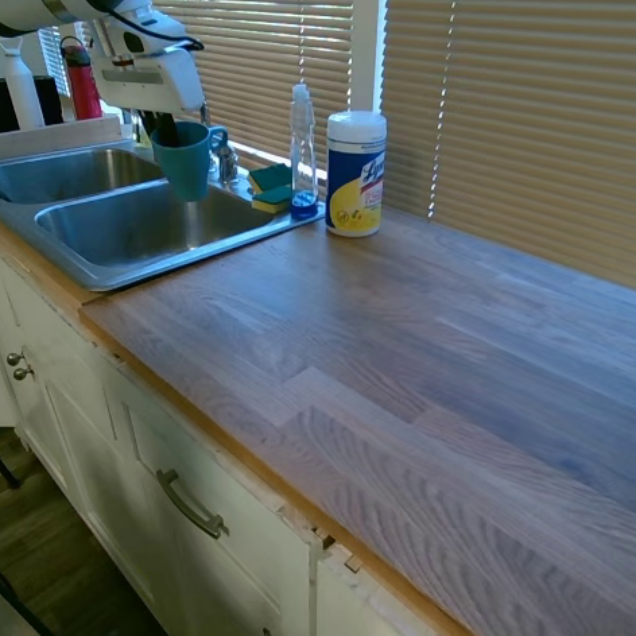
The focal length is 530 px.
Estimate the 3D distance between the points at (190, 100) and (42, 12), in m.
0.184
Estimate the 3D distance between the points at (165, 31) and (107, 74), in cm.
15.5
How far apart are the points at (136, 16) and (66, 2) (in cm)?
11.0
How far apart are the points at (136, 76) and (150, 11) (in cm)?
8.3
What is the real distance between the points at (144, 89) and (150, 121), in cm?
5.6
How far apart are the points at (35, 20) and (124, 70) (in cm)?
14.5
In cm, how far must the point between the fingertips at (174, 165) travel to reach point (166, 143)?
4.5
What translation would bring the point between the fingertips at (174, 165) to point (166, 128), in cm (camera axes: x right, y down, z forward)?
0.1, -3.9, -5.0
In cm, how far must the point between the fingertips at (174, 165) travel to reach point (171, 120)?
7.1
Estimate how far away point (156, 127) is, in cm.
76.8
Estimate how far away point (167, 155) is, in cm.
79.3
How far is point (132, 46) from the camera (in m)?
0.660
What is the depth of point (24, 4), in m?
0.572
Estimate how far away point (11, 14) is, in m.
0.582
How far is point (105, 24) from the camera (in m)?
0.658
